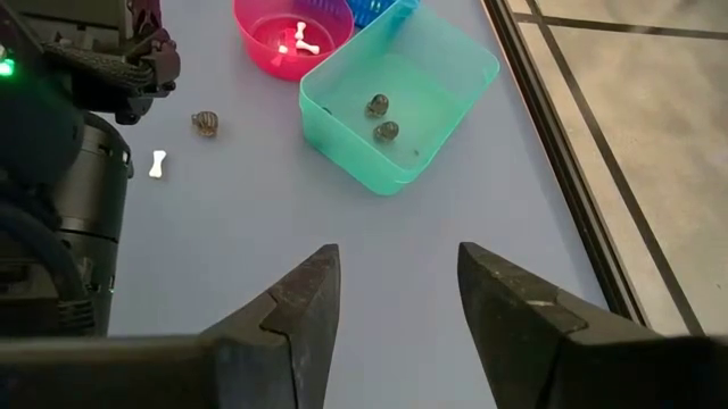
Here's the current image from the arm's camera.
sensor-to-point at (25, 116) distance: 11 cm
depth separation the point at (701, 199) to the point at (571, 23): 32 cm
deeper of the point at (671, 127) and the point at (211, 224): the point at (671, 127)
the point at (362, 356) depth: 29 cm
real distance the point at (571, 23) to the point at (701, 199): 111 cm
